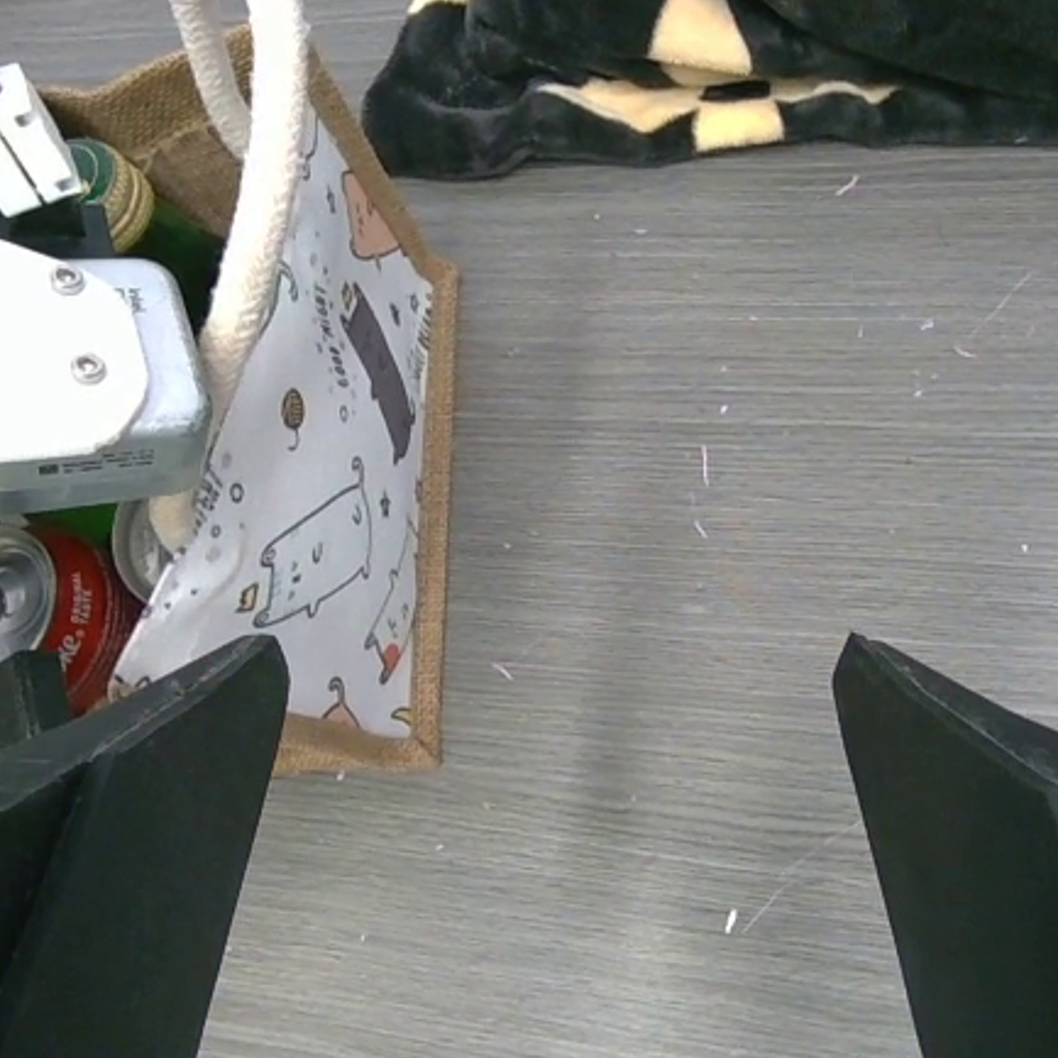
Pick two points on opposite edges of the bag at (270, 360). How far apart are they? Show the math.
True size ≈ 22.3 cm
Edge pixels: (230, 33), (320, 768)
Size in the image = √((320 − 230)² + (768 − 33)²) = 740 px
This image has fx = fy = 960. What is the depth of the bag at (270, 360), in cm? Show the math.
Depth = focal length × true size ÷ size in the image = 960 × 22.3 ÷ 740 = 28.9 cm
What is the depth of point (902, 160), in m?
0.40
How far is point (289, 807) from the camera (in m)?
0.38
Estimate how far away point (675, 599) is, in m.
0.37
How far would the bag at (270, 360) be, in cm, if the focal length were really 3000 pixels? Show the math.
Depth = focal length × true size ÷ size in the image = 3000 × 22.3 ÷ 740 = 90.4 cm
